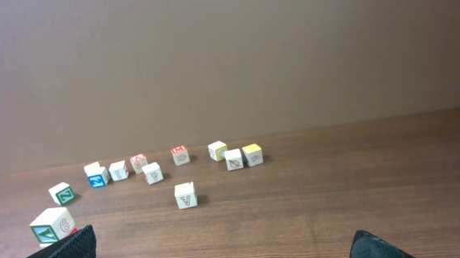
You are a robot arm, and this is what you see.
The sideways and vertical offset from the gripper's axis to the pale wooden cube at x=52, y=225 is 19.9 centimetres to the left and 13.9 centimetres down.
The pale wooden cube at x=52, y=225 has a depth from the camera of 30.4 centimetres.
